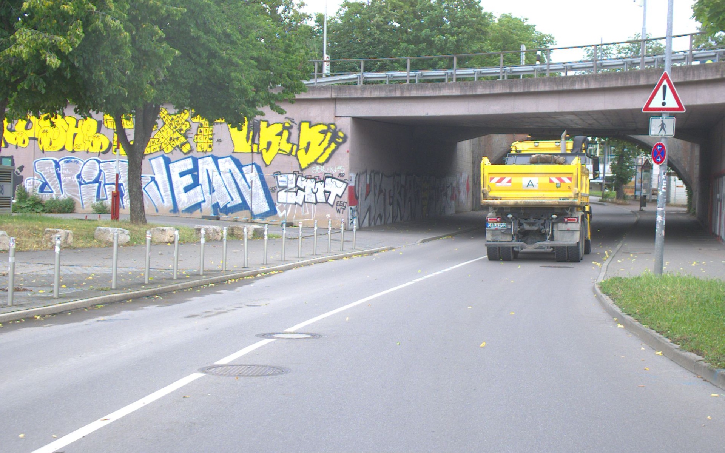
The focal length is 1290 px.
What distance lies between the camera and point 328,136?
51.2 metres

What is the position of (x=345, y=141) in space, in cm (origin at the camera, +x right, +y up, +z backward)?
(-59, 315, -5078)

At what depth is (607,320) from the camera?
1809 centimetres

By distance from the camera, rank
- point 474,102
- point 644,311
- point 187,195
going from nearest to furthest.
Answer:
point 644,311 → point 474,102 → point 187,195

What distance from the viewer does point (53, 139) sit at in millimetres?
55654

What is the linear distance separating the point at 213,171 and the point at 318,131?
5.07 m

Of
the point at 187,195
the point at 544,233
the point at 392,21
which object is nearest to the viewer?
the point at 544,233

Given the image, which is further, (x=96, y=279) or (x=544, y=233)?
(x=544, y=233)

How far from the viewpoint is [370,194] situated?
2057 inches

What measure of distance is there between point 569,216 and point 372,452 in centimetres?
2591

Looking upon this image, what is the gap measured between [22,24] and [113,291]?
13.6m

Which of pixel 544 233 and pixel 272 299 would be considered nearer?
pixel 272 299

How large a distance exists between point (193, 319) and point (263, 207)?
35.7 meters

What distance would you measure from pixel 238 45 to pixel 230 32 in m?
0.51

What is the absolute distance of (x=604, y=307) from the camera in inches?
799

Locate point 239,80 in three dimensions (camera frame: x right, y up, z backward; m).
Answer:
(-3.39, 3.96, -36.50)

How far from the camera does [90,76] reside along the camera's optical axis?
30567 mm

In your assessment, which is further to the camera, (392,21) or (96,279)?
(392,21)

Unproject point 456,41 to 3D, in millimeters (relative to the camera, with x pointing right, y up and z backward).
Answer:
(5783, 10774, -77677)

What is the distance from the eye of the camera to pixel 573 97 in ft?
146

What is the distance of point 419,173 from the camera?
2472 inches

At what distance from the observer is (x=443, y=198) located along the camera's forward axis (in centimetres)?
6970

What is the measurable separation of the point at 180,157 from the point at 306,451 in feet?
153
